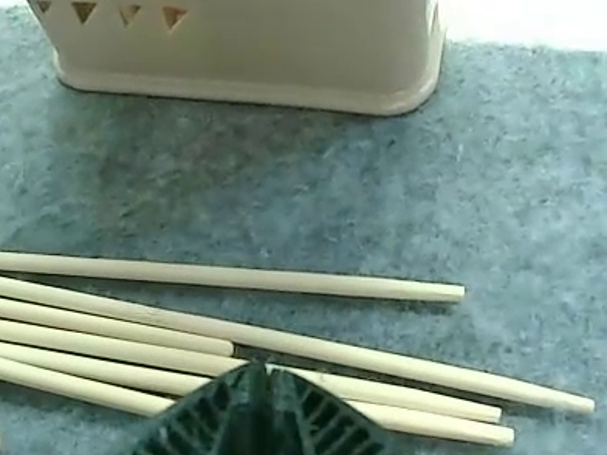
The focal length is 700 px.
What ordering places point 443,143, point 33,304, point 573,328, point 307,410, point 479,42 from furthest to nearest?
point 479,42
point 443,143
point 33,304
point 573,328
point 307,410

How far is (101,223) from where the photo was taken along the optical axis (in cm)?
22.5

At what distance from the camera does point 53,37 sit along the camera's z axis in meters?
0.247

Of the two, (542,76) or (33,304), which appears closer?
(33,304)

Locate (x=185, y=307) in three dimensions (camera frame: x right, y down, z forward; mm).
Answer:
(-35, 23, 205)

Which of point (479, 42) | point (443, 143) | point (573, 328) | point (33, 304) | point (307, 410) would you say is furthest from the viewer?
point (479, 42)

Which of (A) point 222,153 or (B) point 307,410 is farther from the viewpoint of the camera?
(A) point 222,153

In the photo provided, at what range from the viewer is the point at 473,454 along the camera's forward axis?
0.566ft

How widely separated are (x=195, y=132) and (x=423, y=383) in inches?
4.65

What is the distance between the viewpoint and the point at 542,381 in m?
0.181

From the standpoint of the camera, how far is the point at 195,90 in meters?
0.250

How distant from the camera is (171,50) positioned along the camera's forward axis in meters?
0.240

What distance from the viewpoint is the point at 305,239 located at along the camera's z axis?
0.214 metres

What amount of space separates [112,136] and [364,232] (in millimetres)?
98

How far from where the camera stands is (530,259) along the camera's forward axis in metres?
0.202

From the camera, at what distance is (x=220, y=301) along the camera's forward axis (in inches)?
8.06

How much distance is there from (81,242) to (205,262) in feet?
0.136

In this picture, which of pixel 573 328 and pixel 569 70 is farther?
pixel 569 70

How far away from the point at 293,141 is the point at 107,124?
68mm

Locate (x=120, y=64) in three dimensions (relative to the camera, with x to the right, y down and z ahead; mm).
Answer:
(-65, -58, 250)

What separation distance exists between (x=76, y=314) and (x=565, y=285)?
14.0 cm

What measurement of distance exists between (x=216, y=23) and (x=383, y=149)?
0.067 meters

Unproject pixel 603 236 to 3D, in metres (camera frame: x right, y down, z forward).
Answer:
(0.088, 0.003, 0.204)
